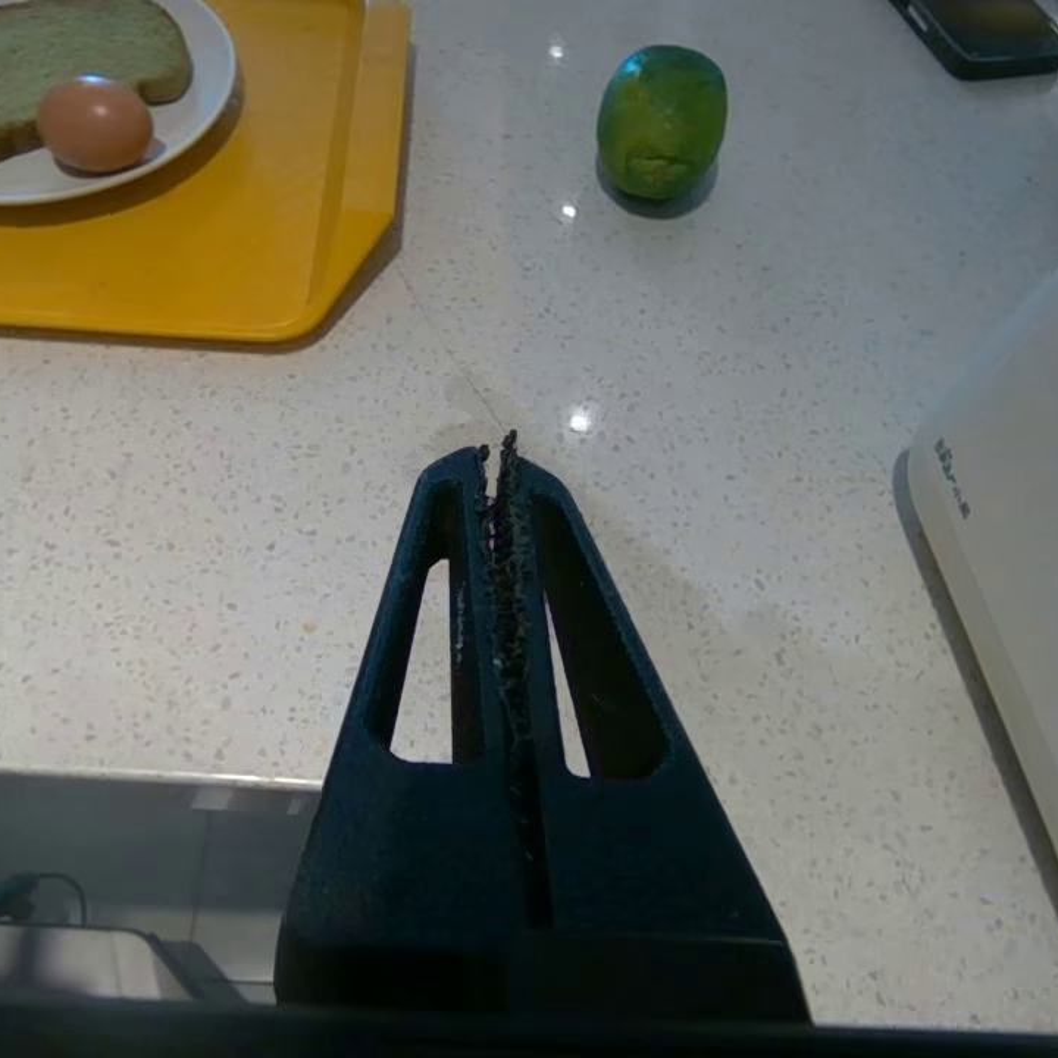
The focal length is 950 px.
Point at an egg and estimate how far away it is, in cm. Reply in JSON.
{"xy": [94, 115], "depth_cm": 44.2}
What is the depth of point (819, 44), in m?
0.54
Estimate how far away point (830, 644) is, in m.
0.34
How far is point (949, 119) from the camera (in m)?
0.51
